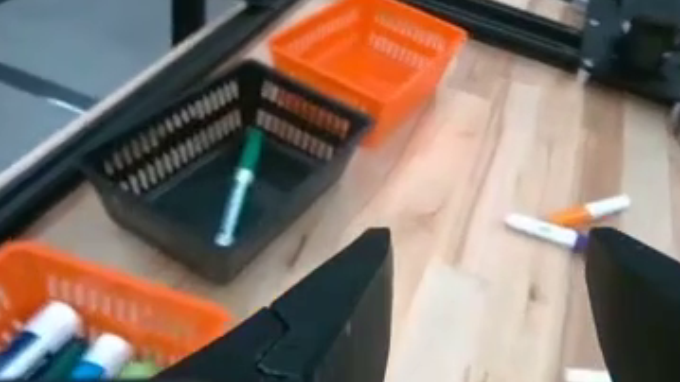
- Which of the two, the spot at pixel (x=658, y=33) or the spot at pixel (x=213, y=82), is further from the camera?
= spot at pixel (x=658, y=33)
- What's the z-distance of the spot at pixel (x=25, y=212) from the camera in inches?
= 15.4
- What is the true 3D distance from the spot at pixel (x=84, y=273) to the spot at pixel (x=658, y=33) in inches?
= 21.5
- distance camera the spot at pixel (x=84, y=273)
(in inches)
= 12.2
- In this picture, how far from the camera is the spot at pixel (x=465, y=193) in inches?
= 18.2
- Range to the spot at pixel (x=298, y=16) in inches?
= 24.5
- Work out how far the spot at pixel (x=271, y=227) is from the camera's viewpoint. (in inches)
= 14.6
